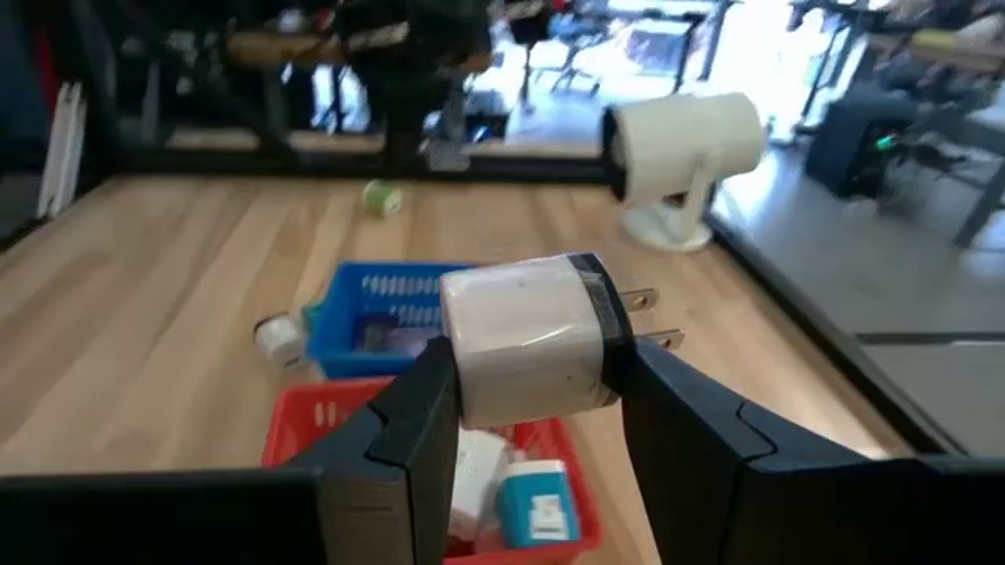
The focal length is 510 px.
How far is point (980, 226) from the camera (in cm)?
252.7
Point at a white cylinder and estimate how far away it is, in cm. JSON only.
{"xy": [676, 134], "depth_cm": 51.0}
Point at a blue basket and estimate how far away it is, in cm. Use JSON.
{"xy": [379, 289], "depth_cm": 40.4}
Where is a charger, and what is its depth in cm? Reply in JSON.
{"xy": [536, 313], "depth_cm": 10.5}
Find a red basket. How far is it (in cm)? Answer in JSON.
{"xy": [316, 407], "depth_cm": 28.8}
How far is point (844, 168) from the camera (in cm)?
286.8
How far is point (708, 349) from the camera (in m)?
0.43
